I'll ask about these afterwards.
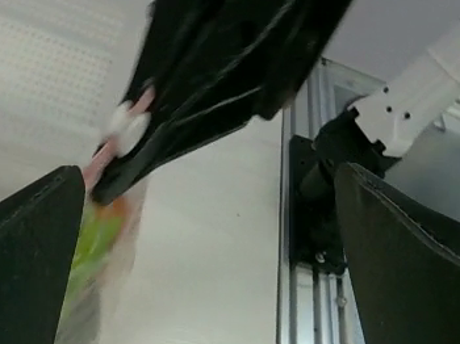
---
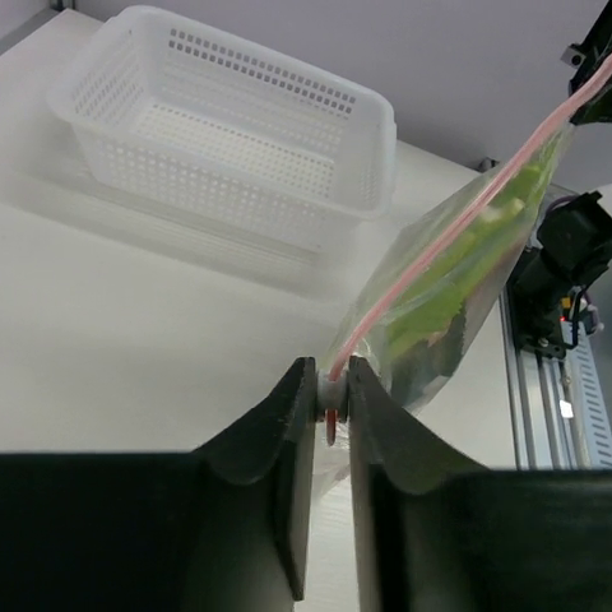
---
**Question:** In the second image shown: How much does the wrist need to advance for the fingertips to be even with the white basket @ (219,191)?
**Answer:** 13 inches

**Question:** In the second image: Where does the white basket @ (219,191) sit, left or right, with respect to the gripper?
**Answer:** left

